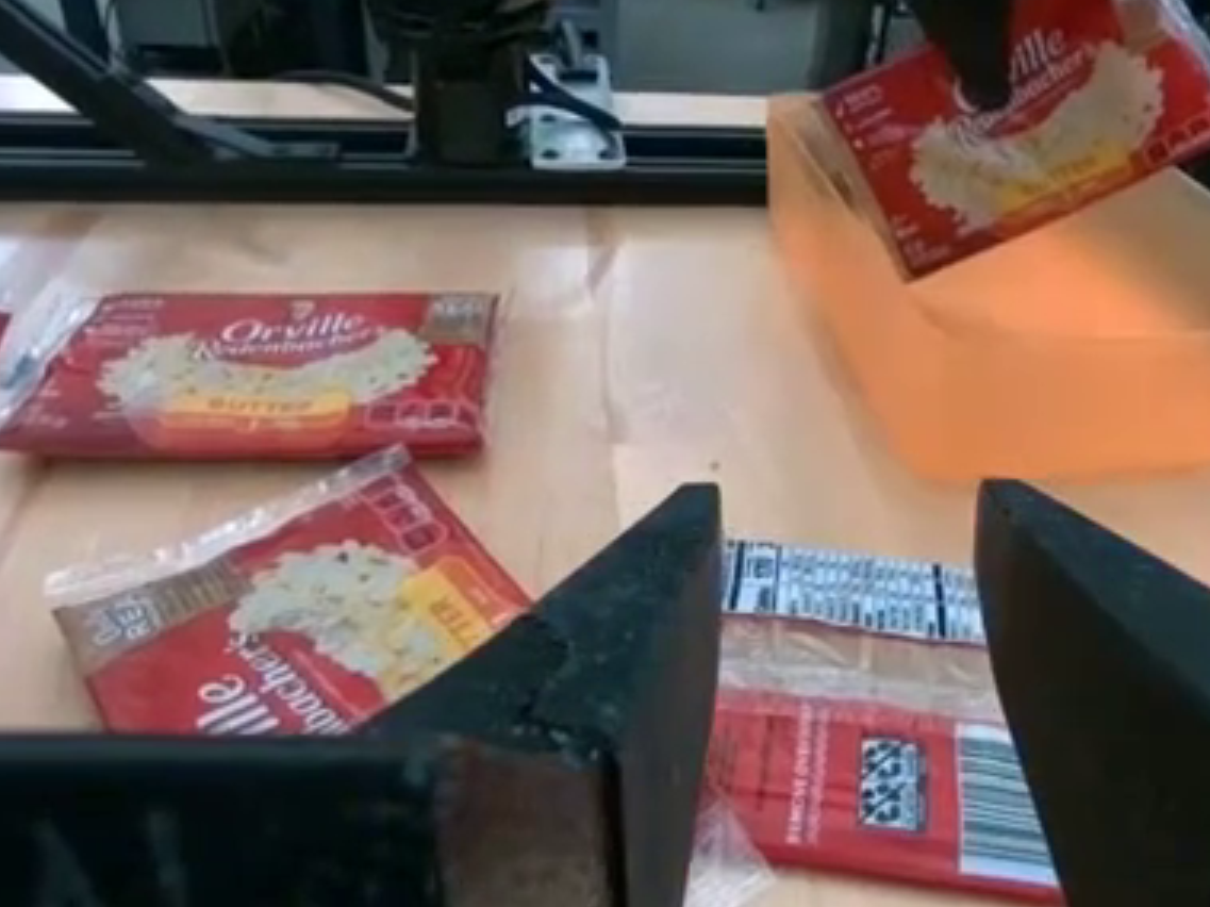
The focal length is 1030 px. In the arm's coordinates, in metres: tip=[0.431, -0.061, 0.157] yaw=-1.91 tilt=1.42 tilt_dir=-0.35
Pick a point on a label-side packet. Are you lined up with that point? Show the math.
Label-side packet: at (860, 761)
Where the gripper would land if lowered vertically: below the image
Offset right in the image ≈ 0.030 m
Offset up in the image ≈ 0.093 m
Image right, in the arm's axes = (cos(yaw), sin(yaw)) = (cos(-1.91), sin(-1.91)) = (-0.333, -0.943)
Image up, in the arm's axes = (-sin(yaw), cos(yaw)) = (0.943, -0.333)
Move = offset right × image right + offset up × image up = 0.030 × (-0.333, -0.943) + 0.093 × (0.943, -0.333) = (0.078, -0.059) m
Goal = tip + move = (0.431, -0.061) + (0.078, -0.059) = (0.509, -0.120) m
Distance to move = √(0.078² + (-0.059)²) = 0.098 m
Lined up (within 0.02 m)? 0.098 ≥ 0.02, so no
